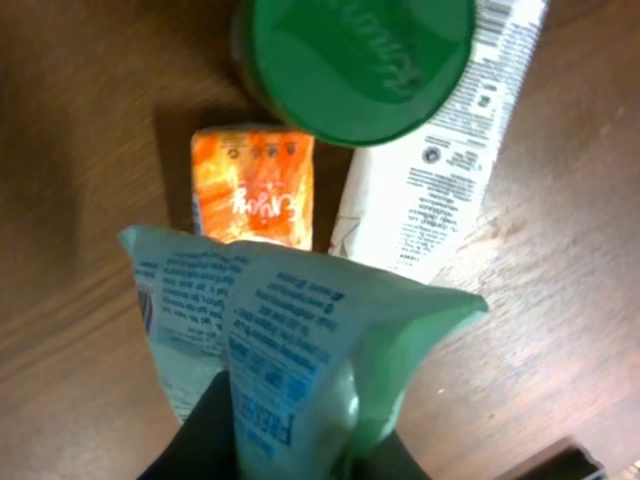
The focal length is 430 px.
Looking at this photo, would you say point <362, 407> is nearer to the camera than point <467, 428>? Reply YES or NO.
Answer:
YES
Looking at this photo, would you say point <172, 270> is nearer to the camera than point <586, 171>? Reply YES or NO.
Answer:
YES
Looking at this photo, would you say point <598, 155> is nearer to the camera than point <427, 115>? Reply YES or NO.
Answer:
NO
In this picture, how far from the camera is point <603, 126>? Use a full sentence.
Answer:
The distance between the lens and point <603, 126> is 10.1 inches.
